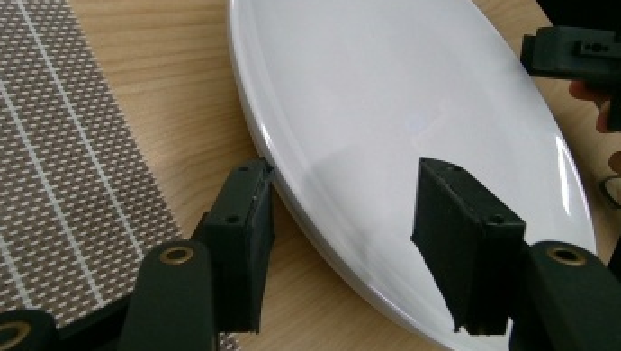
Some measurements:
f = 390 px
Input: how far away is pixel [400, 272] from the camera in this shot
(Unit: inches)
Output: About 4.7 in.
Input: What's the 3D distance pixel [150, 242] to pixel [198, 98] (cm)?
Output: It comes to 5.3 cm.
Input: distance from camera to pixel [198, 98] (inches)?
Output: That's 5.2 in.
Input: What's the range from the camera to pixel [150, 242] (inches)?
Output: The camera is 4.1 in from pixel [150, 242].
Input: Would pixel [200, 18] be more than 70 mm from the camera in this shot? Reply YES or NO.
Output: YES
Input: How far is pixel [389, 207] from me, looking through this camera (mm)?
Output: Depth: 146 mm.
